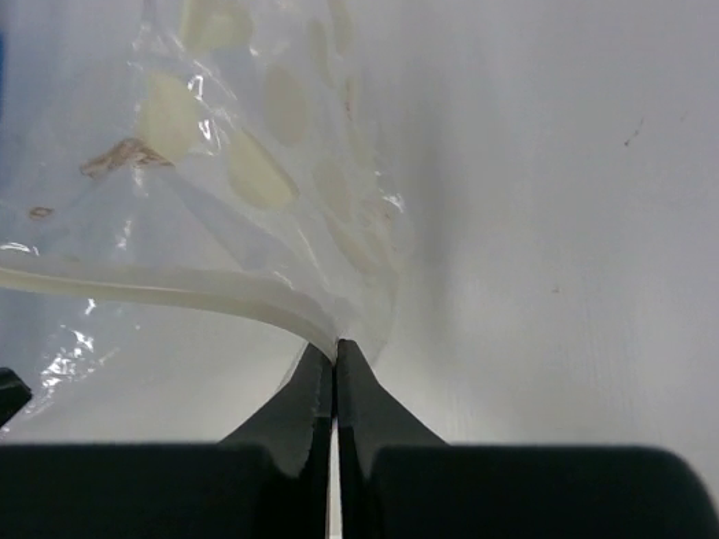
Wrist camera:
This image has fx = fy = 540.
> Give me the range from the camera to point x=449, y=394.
0.430m
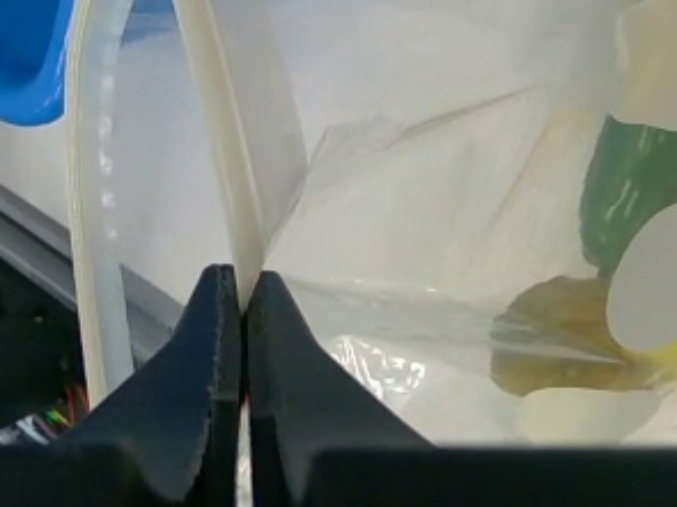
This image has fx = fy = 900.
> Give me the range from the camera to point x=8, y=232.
0.562m
